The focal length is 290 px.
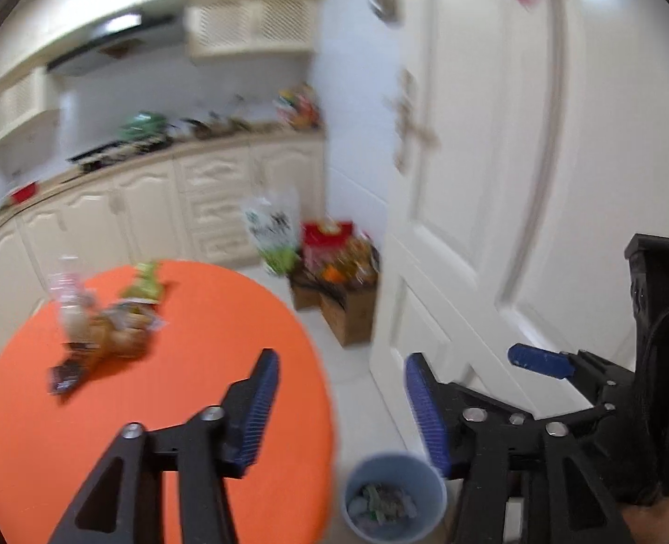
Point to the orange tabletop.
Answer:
[162,424]

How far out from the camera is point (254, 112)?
5.439ft

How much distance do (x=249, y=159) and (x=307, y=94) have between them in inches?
24.14

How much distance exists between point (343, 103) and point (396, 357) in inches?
46.52

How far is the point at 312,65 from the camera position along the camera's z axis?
1.552 metres

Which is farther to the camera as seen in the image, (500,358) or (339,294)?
(339,294)

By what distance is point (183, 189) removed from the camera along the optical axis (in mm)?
1378

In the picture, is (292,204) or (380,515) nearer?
(380,515)

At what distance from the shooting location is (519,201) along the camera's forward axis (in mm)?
333

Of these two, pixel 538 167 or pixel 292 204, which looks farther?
pixel 292 204

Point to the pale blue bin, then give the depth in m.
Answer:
(363,525), 0.615 m

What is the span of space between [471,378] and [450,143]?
425 mm

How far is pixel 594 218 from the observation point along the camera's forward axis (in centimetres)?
22.2

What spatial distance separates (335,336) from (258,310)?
0.990 meters

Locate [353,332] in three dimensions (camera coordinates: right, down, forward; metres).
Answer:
(0.079, 0.249, 1.209)

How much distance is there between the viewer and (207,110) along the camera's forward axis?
1548mm

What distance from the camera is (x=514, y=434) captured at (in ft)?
0.203

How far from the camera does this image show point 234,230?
1.598 meters

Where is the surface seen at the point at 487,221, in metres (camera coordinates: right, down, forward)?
(0.235, -0.080, 0.411)
